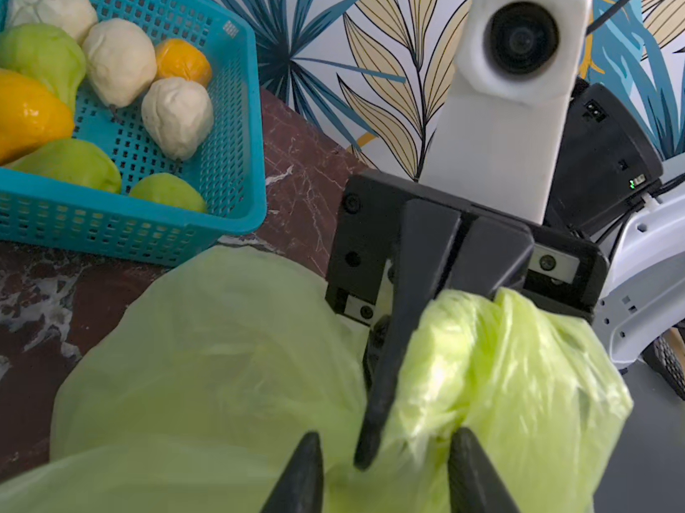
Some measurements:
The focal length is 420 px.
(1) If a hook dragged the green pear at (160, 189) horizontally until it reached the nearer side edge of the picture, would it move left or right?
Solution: left
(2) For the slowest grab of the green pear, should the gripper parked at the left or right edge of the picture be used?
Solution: right
